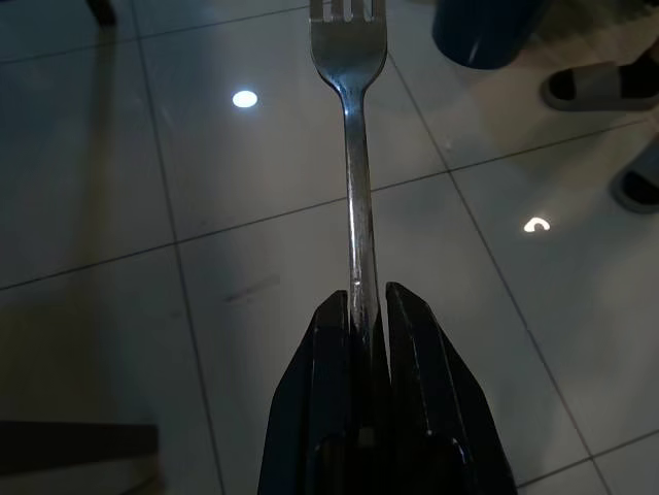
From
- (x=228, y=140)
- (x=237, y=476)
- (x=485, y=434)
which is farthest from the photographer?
(x=228, y=140)

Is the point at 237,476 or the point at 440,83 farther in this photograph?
the point at 440,83

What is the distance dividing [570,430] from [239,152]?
831 millimetres

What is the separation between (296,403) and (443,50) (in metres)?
1.129

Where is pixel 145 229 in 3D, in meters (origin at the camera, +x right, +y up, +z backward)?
(-0.386, 0.040, -0.867)

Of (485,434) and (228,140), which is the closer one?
(485,434)

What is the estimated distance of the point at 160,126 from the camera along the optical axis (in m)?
0.957

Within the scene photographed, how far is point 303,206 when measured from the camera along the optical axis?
0.873 meters

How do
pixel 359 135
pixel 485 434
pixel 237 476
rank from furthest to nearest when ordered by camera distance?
pixel 237 476
pixel 359 135
pixel 485 434

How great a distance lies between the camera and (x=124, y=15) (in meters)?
1.106

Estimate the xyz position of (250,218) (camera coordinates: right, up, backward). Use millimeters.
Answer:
(-168, 63, -867)

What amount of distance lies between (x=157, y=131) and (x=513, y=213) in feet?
2.640

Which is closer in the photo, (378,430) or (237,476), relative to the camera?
(378,430)

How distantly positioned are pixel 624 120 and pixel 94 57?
1.287 meters

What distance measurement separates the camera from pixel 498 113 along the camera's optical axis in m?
0.969

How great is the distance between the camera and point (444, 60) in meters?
1.038

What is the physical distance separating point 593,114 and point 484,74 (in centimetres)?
26.7

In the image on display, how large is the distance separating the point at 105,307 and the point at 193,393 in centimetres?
25.9

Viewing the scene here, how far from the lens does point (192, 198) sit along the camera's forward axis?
88.7 centimetres

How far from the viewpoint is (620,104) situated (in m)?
0.952

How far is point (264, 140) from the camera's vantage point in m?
0.939

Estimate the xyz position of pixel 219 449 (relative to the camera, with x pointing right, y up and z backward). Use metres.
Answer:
(-0.186, -0.332, -0.693)

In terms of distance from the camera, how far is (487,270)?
2.706ft
